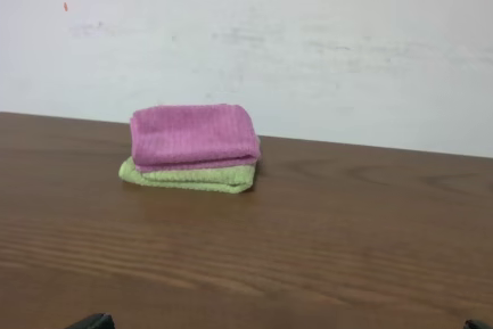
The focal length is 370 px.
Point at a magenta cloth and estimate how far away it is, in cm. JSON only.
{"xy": [188, 137], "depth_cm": 46.7}
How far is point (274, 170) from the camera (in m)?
0.524
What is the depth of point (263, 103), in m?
0.631
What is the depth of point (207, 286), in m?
0.330
